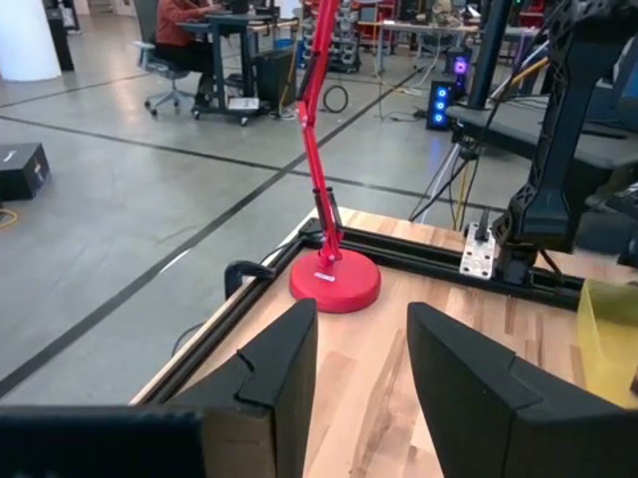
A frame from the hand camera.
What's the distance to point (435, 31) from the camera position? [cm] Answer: 572.0 cm.
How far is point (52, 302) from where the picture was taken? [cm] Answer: 194.6 cm.
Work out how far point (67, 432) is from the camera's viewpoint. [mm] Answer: 36 mm.
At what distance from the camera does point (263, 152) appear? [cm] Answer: 358.7 cm.
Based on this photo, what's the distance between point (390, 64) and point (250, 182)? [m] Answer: 4.356 m.
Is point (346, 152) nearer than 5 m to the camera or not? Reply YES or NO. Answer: YES.
